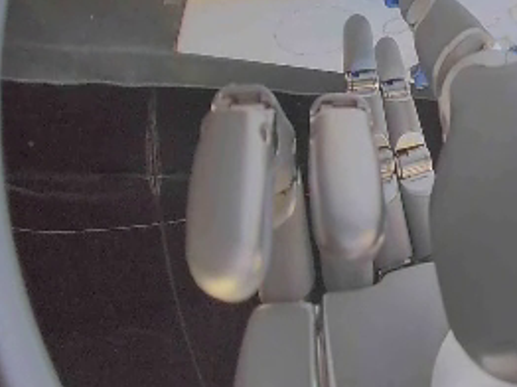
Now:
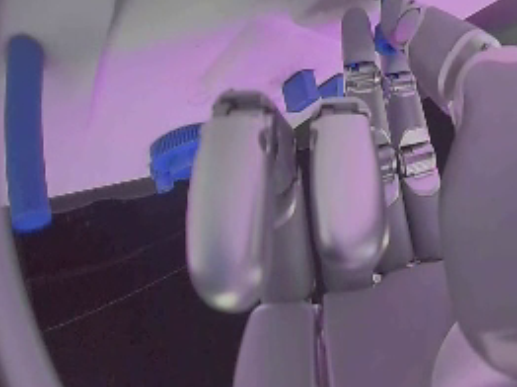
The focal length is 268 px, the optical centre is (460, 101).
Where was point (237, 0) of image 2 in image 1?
out of view
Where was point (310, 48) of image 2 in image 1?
out of view
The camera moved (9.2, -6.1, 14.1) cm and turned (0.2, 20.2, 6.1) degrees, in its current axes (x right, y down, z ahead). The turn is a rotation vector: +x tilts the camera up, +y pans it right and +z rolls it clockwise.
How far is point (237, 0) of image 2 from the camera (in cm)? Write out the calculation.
In image 1: out of view, so can't triangulate
Depth ≈ 8.2 cm
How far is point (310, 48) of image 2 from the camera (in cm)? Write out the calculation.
In image 1: out of view, so can't triangulate
Depth ≈ 14.5 cm
